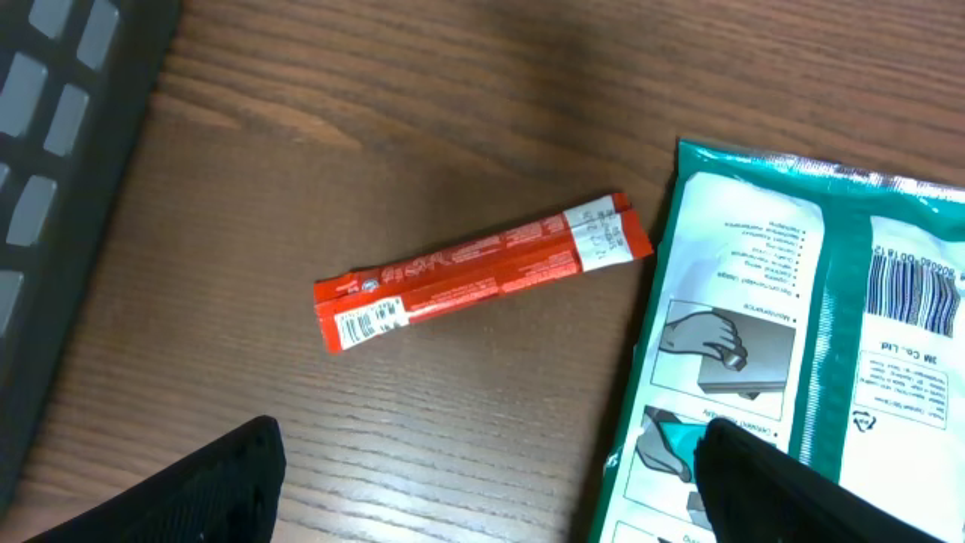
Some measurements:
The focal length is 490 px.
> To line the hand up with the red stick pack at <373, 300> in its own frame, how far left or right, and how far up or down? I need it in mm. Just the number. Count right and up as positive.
-52, -41
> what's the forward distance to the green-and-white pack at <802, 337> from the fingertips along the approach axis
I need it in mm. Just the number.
96
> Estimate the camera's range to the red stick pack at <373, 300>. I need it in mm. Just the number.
229
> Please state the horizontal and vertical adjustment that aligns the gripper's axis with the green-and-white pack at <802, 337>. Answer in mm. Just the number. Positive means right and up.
130, -39
